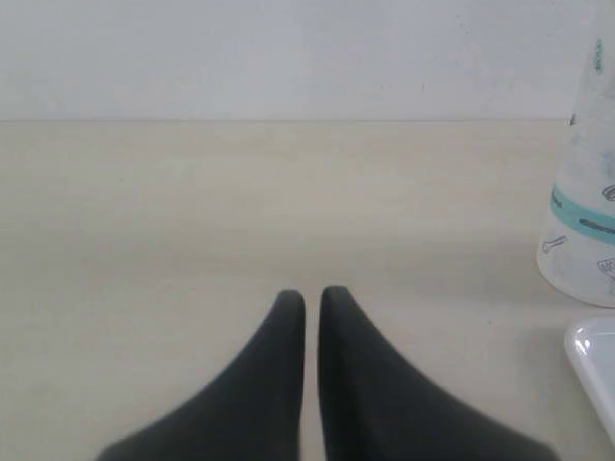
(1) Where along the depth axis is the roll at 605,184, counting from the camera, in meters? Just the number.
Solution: 0.333
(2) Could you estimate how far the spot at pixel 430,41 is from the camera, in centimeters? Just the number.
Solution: 60.9
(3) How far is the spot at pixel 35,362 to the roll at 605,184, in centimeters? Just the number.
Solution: 39.3
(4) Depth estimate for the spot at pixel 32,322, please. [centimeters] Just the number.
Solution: 38.2
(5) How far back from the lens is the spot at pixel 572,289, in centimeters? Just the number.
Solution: 38.5
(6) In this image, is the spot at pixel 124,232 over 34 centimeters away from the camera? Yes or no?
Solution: yes
